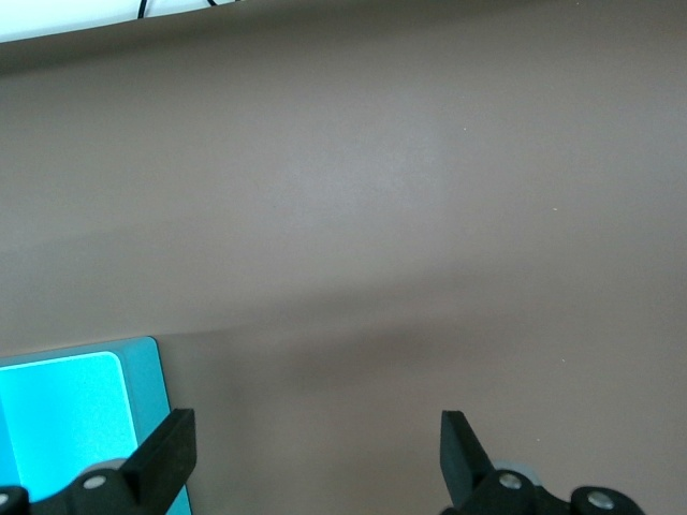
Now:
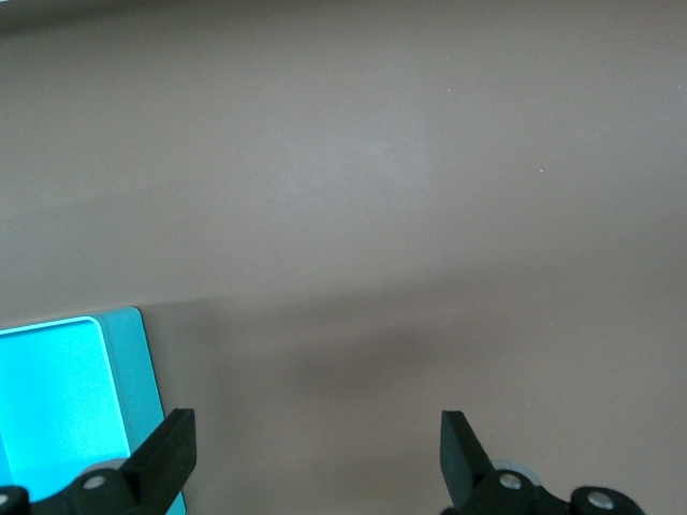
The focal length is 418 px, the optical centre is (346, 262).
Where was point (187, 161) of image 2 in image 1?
[203, 193]
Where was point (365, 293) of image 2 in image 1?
[378, 324]
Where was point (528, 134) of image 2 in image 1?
[540, 169]
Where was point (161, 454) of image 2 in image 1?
on the gripper
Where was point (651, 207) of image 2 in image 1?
[660, 241]
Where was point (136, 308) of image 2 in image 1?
[153, 338]
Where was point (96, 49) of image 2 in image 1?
[115, 84]
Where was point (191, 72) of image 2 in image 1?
[208, 106]
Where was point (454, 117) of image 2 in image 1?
[467, 152]
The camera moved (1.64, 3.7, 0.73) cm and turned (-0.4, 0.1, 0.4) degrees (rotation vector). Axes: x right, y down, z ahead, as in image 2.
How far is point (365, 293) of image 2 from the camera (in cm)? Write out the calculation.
Same point in image 1: (378, 324)
Lens distortion: small
Corrected for the turn = (378, 324) rotated by (0.4, -0.1, -0.4) degrees = (378, 321)
Shift in y = 321 − 293 = 28 px
Pixels from centre = 321 − 262 = 59 px
Depth = (focal length × move down − pixels from centre × move ahead) / shift = (418 × 3.7 − 59 × 0.73) / 28 = (1546.6 − 43.07) / 28 = 1503.53 / 28 = 53.7 cm
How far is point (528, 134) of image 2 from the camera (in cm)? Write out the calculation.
Same point in image 1: (540, 169)
Lens distortion: small
Corrected for the turn = (540, 169) rotated by (0.4, -0.1, -0.4) degrees = (539, 165)
Shift in y = 165 − 134 = 31 px
Pixels from centre = 165 − 262 = -97 px
Depth = (focal length × move down − pixels from centre × move ahead) / shift = (418 × 3.7 − (-97) × 0.73) / 31 = (1546.6 − (-70.81)) / 31 = 1617.41 / 31 = 52.2 cm
